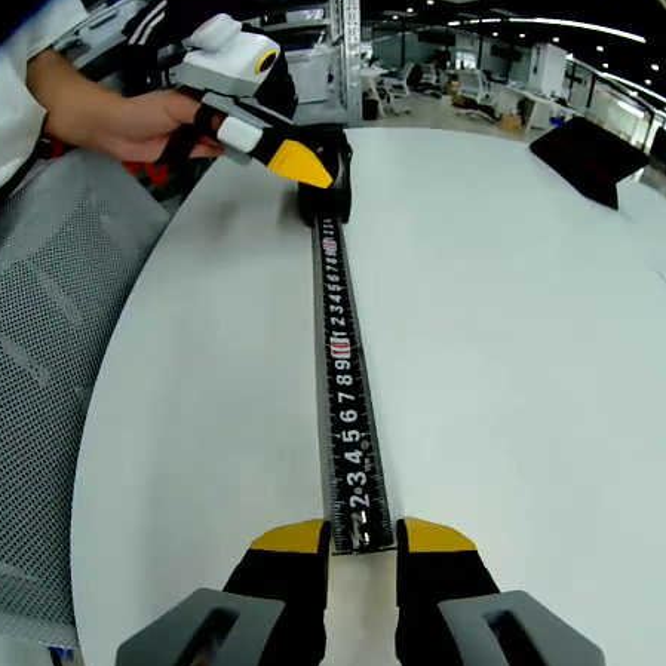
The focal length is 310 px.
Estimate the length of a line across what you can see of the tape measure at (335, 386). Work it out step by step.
True size ≈ 2.4 cm
Endpoints: (319, 389), (367, 381)
Size in pixels = √((367 - 319)² + (389 - 381)²) = 49 px
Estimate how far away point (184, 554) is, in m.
0.115
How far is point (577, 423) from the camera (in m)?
0.153
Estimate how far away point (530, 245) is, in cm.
24.7
